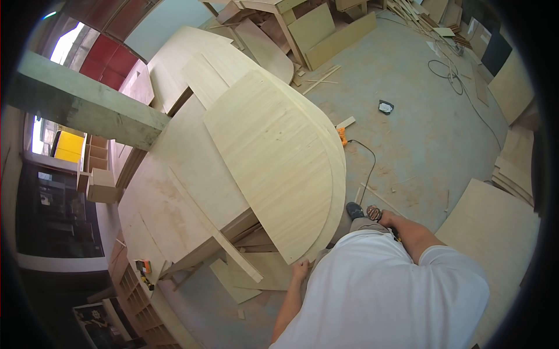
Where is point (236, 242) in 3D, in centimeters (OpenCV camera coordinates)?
(-31.9, 63.8, 151.6)

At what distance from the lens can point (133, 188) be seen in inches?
66.73

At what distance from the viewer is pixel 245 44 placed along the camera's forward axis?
198.5 centimetres

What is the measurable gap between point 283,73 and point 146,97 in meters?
2.03

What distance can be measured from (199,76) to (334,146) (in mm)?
1440

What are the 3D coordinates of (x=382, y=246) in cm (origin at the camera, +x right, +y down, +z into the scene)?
(27.3, 18.4, 35.3)

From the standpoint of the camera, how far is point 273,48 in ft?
5.70

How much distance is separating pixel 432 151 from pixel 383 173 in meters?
0.58

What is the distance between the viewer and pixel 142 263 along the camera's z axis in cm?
131.3

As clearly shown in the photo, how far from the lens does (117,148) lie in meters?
2.19

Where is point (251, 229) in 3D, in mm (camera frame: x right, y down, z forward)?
(-176, 513, 1538)

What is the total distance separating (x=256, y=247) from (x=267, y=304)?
60.9 centimetres

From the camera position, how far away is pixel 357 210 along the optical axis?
1.24m

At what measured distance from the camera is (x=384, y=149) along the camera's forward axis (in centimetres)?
128.0

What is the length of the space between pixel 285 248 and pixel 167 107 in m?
2.09

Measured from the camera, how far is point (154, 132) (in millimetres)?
1545

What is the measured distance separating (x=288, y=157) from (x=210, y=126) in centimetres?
64.7

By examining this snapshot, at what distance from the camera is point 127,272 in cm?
191.8
